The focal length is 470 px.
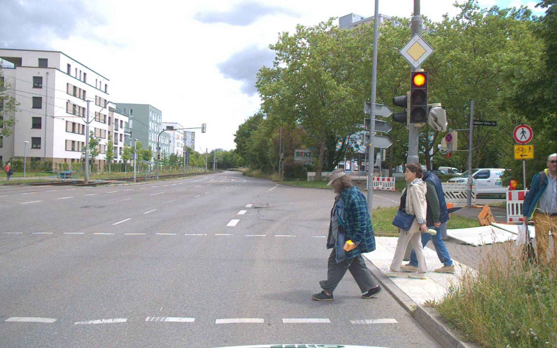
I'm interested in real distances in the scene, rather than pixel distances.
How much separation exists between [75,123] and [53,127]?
25.8ft

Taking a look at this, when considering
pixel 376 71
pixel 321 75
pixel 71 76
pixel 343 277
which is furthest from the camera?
pixel 71 76

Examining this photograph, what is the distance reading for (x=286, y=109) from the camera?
42837 millimetres

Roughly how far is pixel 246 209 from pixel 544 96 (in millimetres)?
10861

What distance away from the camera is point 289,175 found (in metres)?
53.5

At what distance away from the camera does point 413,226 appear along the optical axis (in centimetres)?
646

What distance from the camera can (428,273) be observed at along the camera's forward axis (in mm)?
6616

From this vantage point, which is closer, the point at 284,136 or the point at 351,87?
the point at 351,87

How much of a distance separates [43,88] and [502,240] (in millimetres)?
76749

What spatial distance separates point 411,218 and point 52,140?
2889 inches

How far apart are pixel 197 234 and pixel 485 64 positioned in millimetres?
25997

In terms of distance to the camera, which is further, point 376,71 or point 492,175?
point 492,175

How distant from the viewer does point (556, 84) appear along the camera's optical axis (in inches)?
603

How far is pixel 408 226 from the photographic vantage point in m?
6.46

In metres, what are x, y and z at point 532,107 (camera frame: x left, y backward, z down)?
(-8.48, -15.91, -2.06)

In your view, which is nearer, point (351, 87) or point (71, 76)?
point (351, 87)

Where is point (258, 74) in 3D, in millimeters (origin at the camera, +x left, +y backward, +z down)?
(2308, -44960, -8876)

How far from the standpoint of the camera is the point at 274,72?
145 feet

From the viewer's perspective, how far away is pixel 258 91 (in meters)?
45.5

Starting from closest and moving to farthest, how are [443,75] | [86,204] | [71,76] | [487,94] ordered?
[86,204], [487,94], [443,75], [71,76]

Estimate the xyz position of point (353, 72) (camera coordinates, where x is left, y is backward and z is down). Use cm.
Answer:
(-710, -4745, -951)

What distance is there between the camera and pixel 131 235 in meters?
10.6

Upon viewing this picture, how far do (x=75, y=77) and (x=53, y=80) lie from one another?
7.45 metres
